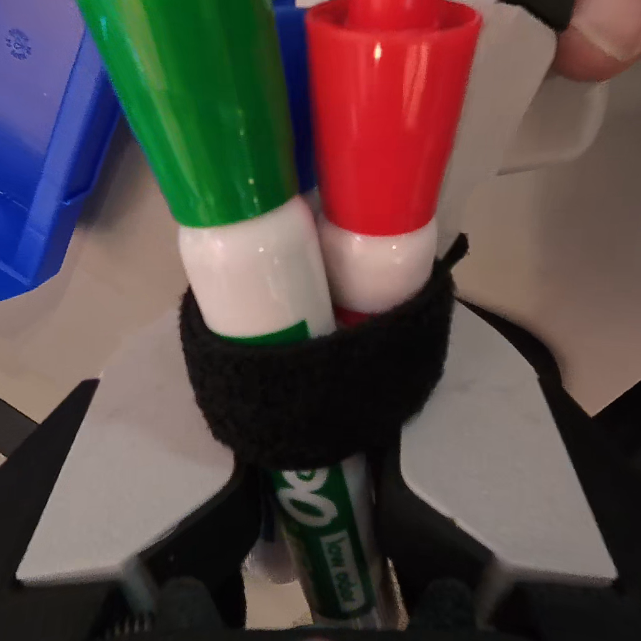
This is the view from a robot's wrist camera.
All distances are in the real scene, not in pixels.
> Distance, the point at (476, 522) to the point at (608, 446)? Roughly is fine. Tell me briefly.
About 3 centimetres.
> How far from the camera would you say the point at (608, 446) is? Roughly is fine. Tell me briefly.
Its depth is about 8 centimetres.
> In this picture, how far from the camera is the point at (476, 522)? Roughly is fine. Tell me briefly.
It's about 7 centimetres away.
